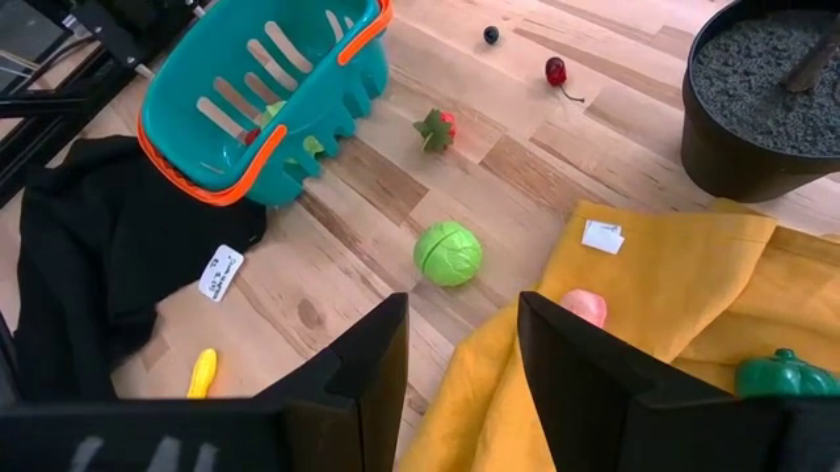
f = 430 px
> Are the parallel jaws to the right of the yellow cloth near (x=718, y=282)? True or false?
False.
> In the frame, are the gripper jaws left or right of the green pepper near (x=780, y=374)?
Left.
> From the camera's view, does the green round vegetable near (x=448, y=248) sit to the right or to the left of the green pepper near (x=780, y=374)?
Left.
> To decrease the distance from the green pepper near (x=780, y=374), which vertical direction in the image should the gripper take?
Down.
